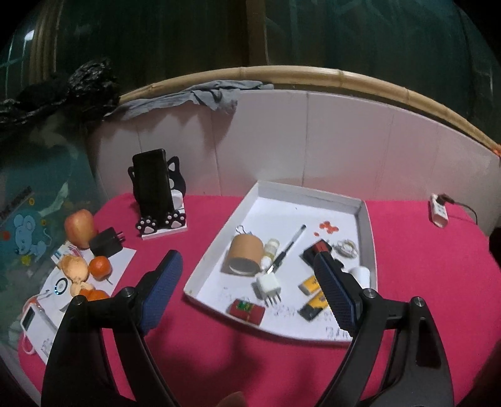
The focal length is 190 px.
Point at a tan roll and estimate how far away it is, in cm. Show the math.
Pixel: (246, 252)
Endpoints: (241, 275), (249, 234)
Size in the image = sqrt((249 - 241)^2 + (275 - 234)^2) = 42 px
True size: about 6.3 cm
Distance from the camera = focal length * true size / size in the image = 190 * 6.3 / 42 = 28.5 cm
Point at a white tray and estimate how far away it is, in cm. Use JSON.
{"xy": [274, 209], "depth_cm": 41.8}
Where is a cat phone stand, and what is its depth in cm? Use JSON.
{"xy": [159, 185], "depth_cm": 35.6}
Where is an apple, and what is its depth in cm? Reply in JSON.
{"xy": [82, 235], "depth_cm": 28.7}
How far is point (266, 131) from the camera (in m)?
0.375
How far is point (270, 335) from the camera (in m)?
0.204
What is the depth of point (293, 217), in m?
0.395
